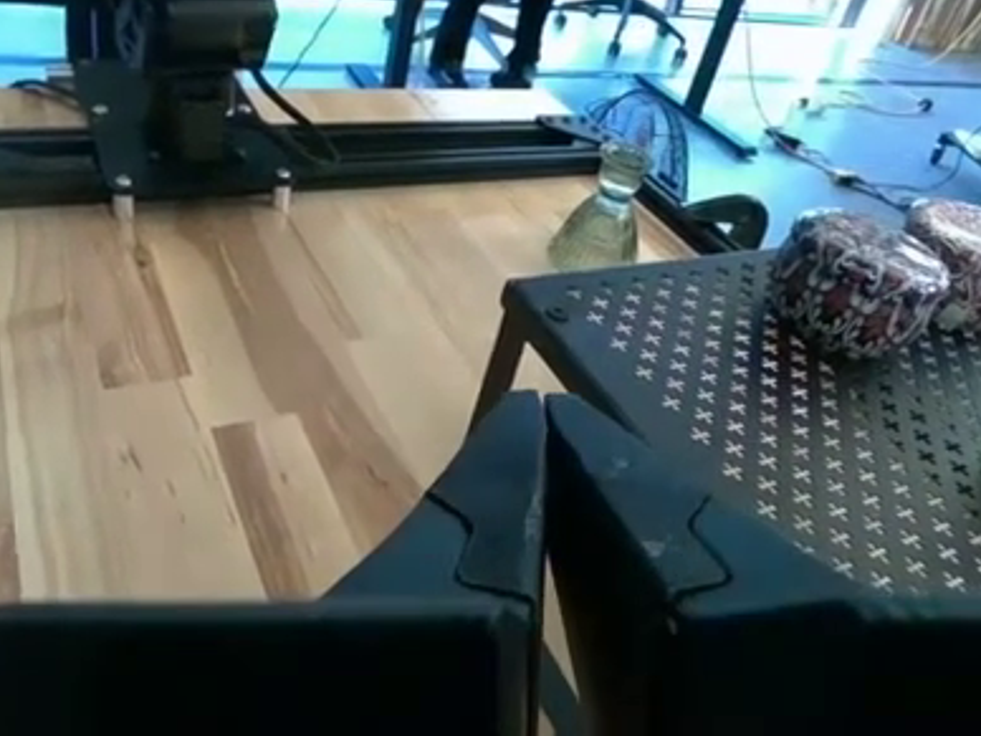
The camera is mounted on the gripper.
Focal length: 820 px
The round patterned tin located at (860, 282) has a width of 6 cm.
